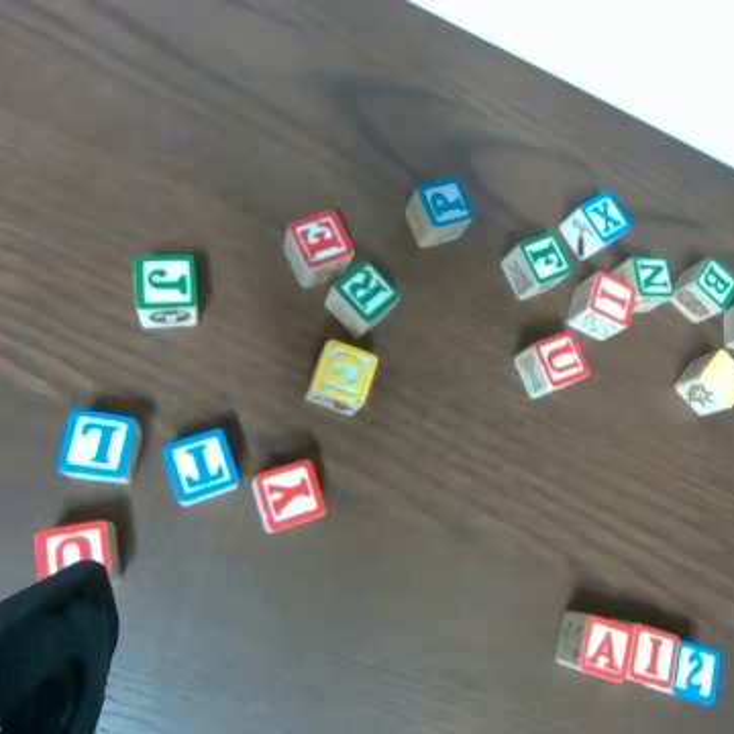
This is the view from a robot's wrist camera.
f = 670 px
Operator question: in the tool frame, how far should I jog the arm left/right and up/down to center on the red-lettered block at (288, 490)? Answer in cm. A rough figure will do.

left by 7, down by 13

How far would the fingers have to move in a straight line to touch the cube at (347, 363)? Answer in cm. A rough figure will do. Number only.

27

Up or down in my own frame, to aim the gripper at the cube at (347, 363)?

down

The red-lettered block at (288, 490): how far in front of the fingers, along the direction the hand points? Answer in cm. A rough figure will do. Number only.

20

